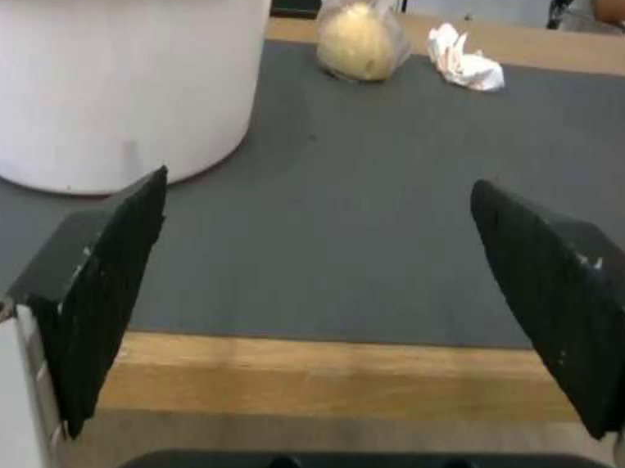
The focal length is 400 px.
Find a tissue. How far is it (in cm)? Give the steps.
Location: (472, 71)
Edges: (430, 32), (492, 90)
Size in pixels = √((492 - 430)² + (90 - 32)²) = 85 px
True size ≈ 9.4 cm
Distance from the camera = focal length × true size / size in pixels = 400 × 9.4 / 85 = 44.2 cm
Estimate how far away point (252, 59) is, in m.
0.264
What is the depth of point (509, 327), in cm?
18.5
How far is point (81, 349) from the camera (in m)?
0.081
